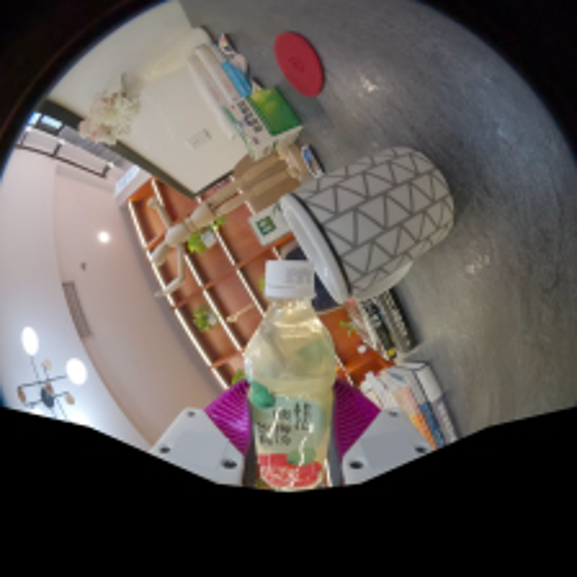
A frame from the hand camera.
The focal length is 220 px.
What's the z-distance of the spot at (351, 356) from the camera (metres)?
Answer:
2.576 m
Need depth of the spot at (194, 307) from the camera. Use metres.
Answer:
2.472 m
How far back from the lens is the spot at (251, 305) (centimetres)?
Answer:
244.1 cm
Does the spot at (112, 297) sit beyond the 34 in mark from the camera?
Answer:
Yep
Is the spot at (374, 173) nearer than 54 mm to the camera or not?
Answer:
Nope
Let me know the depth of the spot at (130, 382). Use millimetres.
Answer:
1461 mm
